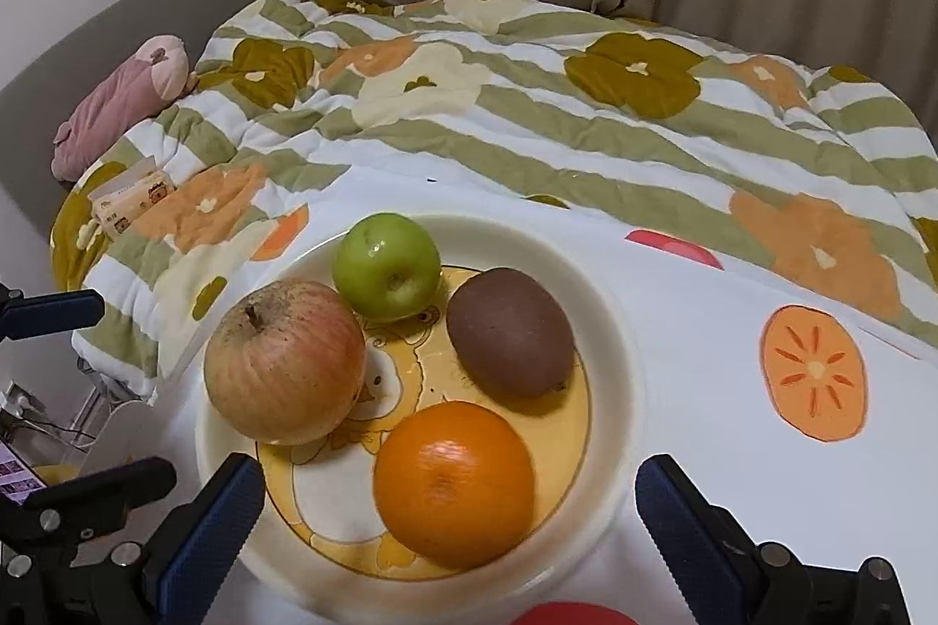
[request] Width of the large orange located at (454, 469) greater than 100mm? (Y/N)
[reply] N
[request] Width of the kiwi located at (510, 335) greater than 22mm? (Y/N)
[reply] Y
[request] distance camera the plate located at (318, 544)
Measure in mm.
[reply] 167
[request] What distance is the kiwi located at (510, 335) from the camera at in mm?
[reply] 175
